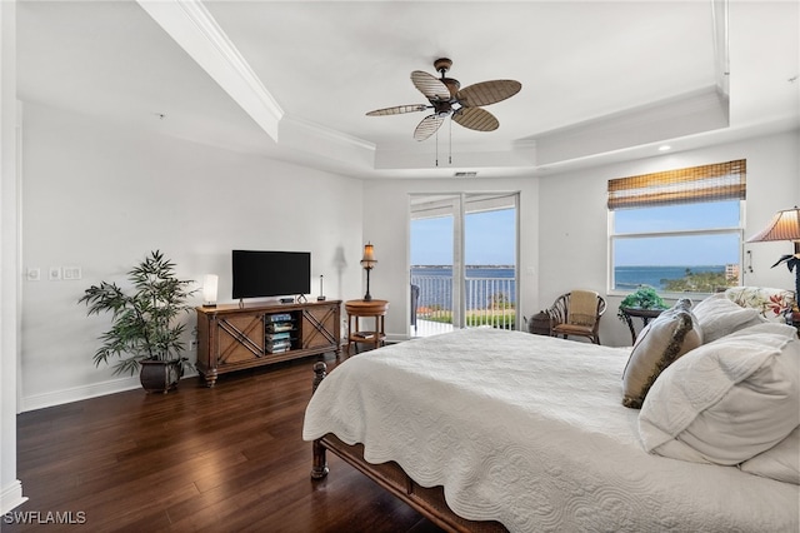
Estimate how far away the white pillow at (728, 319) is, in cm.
153.6
